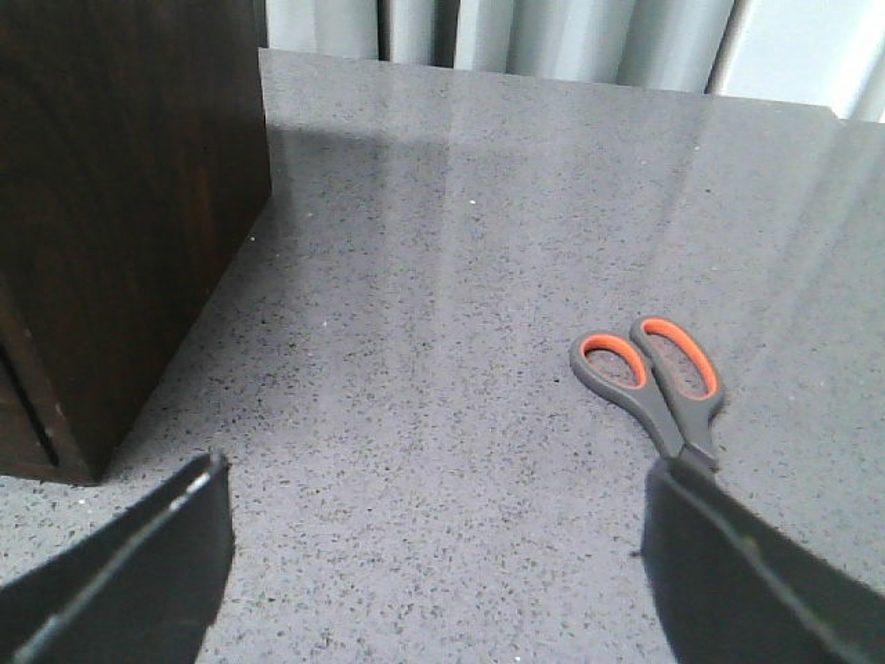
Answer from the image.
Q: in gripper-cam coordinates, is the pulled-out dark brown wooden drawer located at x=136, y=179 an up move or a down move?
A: up
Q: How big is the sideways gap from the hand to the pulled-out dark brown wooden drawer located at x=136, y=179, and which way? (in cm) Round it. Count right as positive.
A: -13
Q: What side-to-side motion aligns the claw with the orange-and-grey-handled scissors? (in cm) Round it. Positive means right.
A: +12
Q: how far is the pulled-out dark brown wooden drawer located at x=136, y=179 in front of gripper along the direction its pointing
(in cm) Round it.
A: 20
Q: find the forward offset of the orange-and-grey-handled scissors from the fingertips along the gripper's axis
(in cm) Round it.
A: 21
